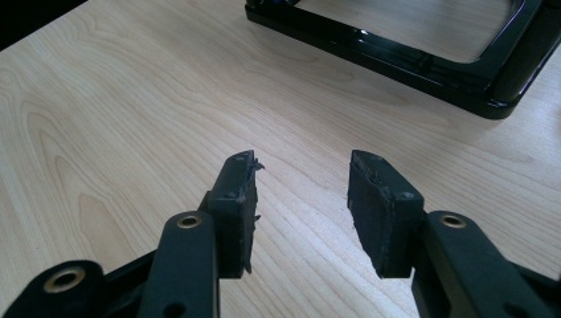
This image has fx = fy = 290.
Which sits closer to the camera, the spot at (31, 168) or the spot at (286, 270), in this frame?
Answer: spot at (286, 270)
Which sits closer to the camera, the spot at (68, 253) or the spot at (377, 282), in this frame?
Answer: spot at (377, 282)
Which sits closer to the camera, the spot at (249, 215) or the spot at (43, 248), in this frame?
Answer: spot at (249, 215)
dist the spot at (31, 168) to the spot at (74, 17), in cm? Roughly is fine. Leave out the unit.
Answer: 26
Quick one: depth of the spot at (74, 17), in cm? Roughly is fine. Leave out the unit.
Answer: 40
